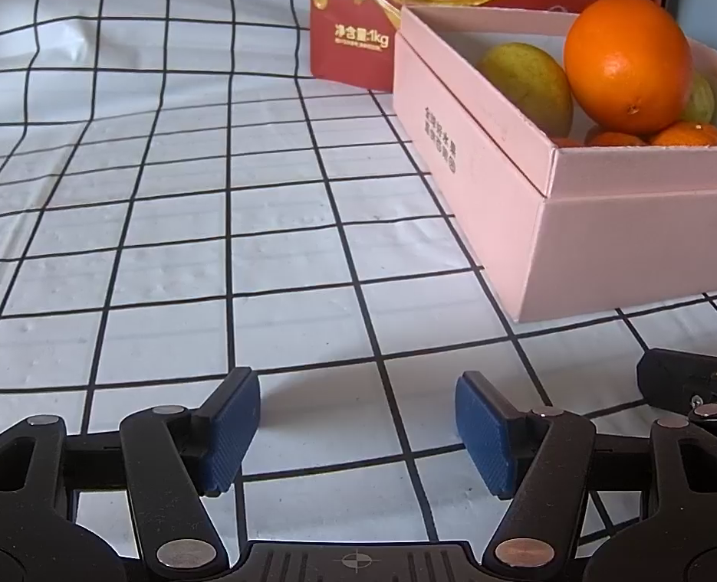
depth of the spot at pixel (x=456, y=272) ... 0.227 metres
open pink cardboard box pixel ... (x=682, y=233)
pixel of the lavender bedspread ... not in this picture
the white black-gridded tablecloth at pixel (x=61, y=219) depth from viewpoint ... 0.251 metres
